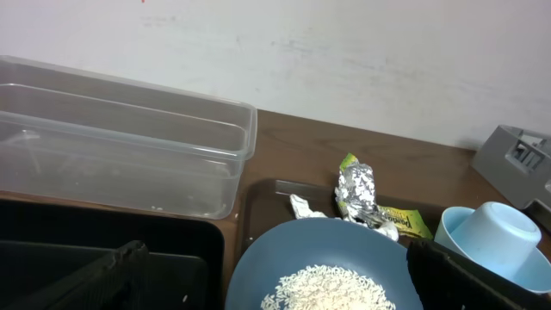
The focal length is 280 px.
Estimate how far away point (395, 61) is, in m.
0.579
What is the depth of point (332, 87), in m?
0.600
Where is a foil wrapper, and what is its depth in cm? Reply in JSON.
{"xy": [355, 192], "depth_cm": 36.4}
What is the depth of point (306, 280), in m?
0.272
